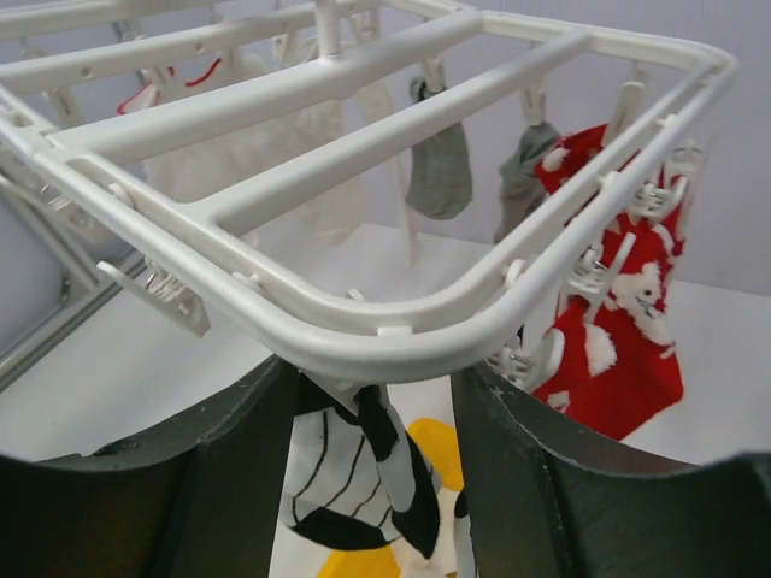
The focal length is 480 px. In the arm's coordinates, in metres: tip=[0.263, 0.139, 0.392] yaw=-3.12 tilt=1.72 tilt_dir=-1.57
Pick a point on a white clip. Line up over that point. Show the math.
White clip: pixel (164, 292)
Spot straight below the gripper: (381, 382)
Gap right in the image ≈ -0.085 m
Gap up in the image ≈ 0.043 m
Image right, in the arm's axes = (cos(yaw), sin(yaw)) = (cos(-3.12), sin(-3.12)) = (-1.000, -0.022)
Image up, in the arm's axes = (-sin(yaw), cos(yaw)) = (0.022, -1.000)
Move = gap right * image right + gap up * image up = -0.085 * (-1.000, -0.022) + 0.043 * (0.022, -1.000) = (0.086, -0.041) m
Goal = tip + move = (0.263, 0.139) + (0.086, -0.041) = (0.349, 0.098) m
Distance to move = sqrt(0.086^2 + (-0.041)^2) = 0.095 m
Lined up before the move (within 0.02 m)? 0.095 >= 0.02, so no
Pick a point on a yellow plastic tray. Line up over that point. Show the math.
Yellow plastic tray: pixel (435, 436)
Spot straight below the gripper: (381, 382)
Gap right in the image ≈ 0.010 m
Gap up in the image ≈ 0.165 m (measured in the arm's xy plane; from this camera angle, the point appears below the landing spot)
Image right, in the arm's axes = (cos(yaw), sin(yaw)) = (cos(-3.12), sin(-3.12)) = (-1.000, -0.022)
Image up, in the arm's axes = (-sin(yaw), cos(yaw)) = (0.022, -1.000)
Move = gap right * image right + gap up * image up = 0.010 * (-1.000, -0.022) + 0.165 * (0.022, -1.000) = (-0.006, -0.165) m
Goal = tip + move = (0.263, 0.139) + (-0.006, -0.165) = (0.257, -0.026) m
Distance to move = sqrt((-0.006)^2 + (-0.165)^2) = 0.165 m
Lined up before the move (within 0.02 m)? 0.165 >= 0.02, so no
